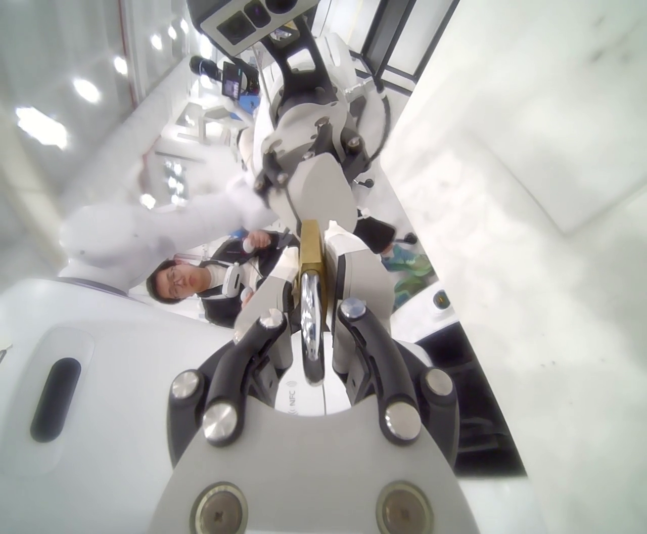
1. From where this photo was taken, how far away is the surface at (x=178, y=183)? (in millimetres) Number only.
4371
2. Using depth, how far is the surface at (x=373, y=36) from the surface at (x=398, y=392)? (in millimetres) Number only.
1473
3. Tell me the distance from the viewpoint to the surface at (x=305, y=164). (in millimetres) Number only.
132
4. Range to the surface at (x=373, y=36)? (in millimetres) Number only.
1068
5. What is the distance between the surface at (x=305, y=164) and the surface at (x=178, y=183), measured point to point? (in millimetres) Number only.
5136
